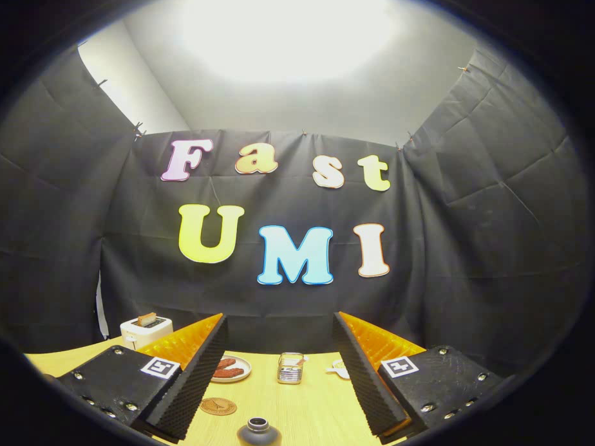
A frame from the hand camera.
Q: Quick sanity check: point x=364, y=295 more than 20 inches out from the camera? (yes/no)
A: yes
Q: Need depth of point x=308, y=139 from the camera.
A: approx. 46.2 inches
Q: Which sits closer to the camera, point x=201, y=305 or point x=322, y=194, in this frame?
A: point x=201, y=305
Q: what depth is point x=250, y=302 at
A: approx. 31.9 inches
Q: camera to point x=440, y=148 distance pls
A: approx. 33.2 inches
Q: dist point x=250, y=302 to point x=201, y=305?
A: approx. 8.7 inches
